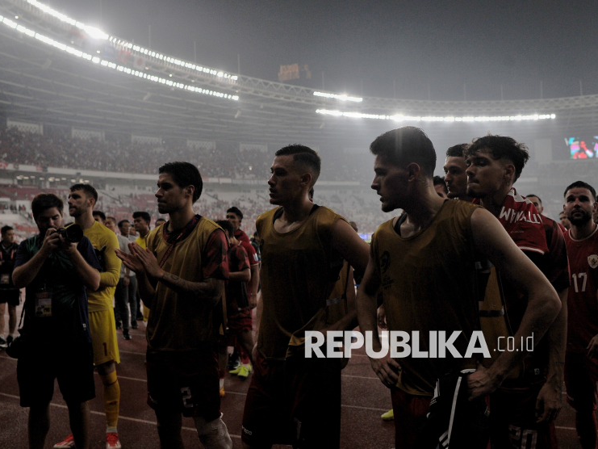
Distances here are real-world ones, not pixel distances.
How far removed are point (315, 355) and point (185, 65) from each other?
104 ft

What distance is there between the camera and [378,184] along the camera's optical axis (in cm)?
192

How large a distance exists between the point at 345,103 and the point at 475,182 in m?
38.4

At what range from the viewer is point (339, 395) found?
2.38m

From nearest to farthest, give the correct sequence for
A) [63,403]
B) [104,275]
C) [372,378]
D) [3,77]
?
[104,275] < [63,403] < [372,378] < [3,77]

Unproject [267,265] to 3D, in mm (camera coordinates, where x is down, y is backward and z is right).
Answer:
(257, -2587, -200)

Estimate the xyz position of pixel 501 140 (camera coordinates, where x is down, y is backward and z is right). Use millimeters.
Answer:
(-484, -2386, 1159)

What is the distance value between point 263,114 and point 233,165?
6124mm

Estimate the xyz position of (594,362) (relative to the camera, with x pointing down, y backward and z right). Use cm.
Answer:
(103, -311, 219)

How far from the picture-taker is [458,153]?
3180 millimetres

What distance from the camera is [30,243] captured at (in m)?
3.07

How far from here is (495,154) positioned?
7.77 ft

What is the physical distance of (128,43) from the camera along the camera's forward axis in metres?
26.6

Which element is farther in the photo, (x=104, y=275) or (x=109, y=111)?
(x=109, y=111)

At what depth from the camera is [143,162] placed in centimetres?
3571

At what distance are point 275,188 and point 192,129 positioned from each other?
127 ft

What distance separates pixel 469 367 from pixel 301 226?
1.21m

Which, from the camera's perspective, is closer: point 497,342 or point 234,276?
point 497,342

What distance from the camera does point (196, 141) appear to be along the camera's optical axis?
135 feet

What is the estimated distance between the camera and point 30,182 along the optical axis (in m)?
29.7

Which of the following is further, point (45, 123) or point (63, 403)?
point (45, 123)

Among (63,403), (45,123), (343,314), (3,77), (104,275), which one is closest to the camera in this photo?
(343,314)

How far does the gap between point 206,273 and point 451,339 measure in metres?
1.60
